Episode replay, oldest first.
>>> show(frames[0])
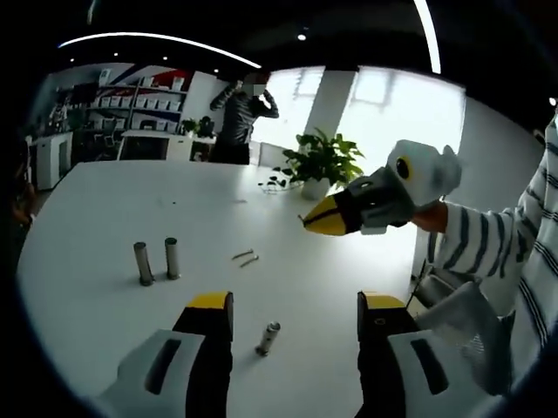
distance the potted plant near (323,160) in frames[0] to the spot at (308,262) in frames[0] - 23.7 inches
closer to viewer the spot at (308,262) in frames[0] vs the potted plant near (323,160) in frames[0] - the spot at (308,262) in frames[0]
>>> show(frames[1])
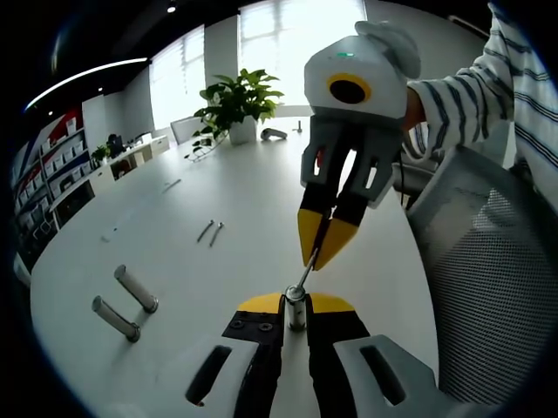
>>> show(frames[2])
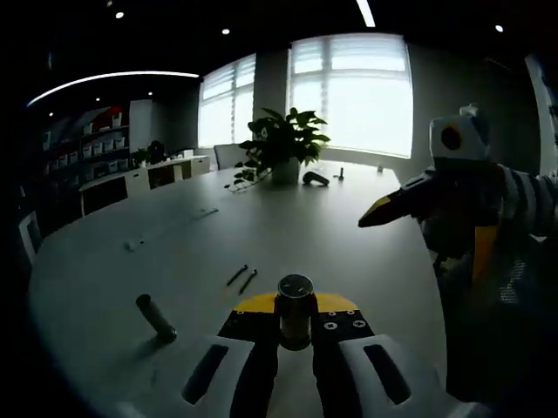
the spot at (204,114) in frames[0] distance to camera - 167.6 inches
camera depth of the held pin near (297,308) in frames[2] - 3.8 inches
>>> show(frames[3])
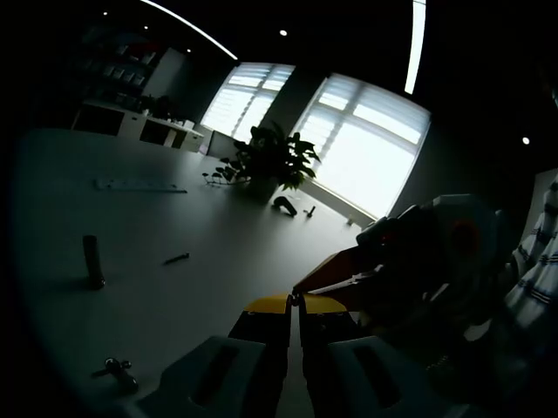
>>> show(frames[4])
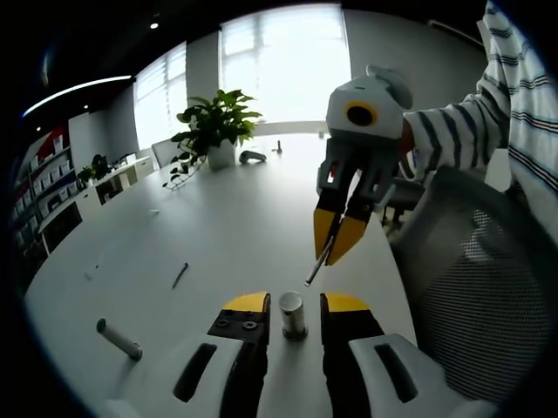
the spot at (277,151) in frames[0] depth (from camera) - 69.5 inches
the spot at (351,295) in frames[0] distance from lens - 12.8 inches
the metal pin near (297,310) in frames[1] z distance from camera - 4.9 inches
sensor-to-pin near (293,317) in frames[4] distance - 5.3 inches
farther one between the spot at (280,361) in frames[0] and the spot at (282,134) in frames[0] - the spot at (282,134) in frames[0]
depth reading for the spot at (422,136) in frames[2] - 66.7 inches
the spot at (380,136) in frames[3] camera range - 85.4 inches
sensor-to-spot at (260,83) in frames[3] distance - 115.8 inches
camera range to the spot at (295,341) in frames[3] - 8.8 inches
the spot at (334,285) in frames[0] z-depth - 13.6 inches
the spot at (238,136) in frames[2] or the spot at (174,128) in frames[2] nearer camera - the spot at (238,136) in frames[2]
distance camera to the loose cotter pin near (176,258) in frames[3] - 9.9 inches
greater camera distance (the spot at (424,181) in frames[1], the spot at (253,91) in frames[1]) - the spot at (424,181) in frames[1]
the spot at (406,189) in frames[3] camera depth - 80.3 inches
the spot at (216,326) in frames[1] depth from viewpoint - 5.8 inches
